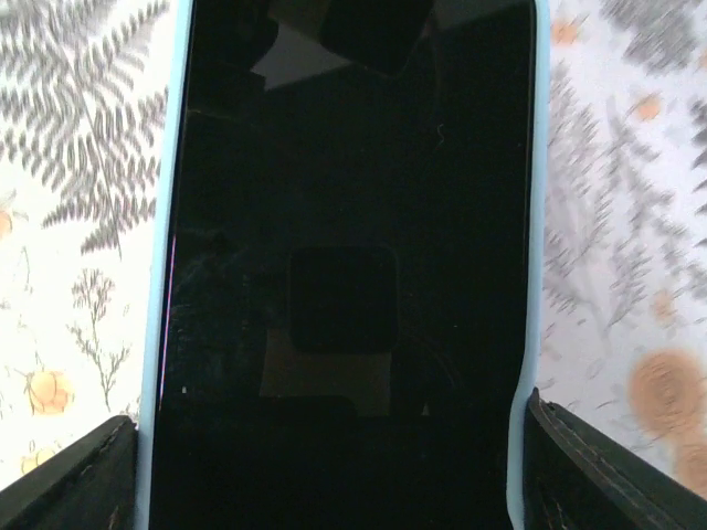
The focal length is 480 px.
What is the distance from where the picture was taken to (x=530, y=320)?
0.092 meters

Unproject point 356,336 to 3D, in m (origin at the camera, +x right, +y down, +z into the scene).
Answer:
(0.000, 0.013, 0.089)

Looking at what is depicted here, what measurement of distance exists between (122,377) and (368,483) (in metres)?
0.142

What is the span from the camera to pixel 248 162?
0.088m

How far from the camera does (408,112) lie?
0.092 m

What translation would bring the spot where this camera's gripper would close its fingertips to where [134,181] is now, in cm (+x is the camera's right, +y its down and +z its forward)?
(-9.0, -7.1, 10.4)

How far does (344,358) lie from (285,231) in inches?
1.02

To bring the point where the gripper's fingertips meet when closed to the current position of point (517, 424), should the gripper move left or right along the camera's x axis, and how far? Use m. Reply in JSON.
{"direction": "right", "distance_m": 0.035}

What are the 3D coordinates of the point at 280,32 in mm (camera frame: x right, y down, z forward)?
(-14, -45, 91)

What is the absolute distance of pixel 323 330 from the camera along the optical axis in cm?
8.8

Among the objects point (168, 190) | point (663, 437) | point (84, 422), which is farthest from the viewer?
point (663, 437)

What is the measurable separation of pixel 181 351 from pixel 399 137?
5.7 cm

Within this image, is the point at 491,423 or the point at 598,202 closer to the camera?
the point at 491,423

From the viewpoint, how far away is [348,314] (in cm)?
8.9

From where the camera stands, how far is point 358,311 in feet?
0.292

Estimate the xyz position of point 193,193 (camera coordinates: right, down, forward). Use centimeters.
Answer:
(-3.0, -1.3, 8.6)

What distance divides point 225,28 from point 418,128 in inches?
1.64

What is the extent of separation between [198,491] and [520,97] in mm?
96

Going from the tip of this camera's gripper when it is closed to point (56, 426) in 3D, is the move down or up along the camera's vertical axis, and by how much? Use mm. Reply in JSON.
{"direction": "down", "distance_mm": 30}

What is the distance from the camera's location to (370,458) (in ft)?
0.287

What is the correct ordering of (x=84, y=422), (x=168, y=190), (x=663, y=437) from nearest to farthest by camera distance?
(x=168, y=190)
(x=84, y=422)
(x=663, y=437)

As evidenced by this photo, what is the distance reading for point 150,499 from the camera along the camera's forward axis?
8.2 centimetres

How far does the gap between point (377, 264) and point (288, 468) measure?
0.134 feet

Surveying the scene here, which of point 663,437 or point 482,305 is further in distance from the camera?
point 663,437

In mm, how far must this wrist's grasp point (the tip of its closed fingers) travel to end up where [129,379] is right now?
130

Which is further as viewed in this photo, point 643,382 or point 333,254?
point 643,382

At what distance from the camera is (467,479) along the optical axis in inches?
3.52
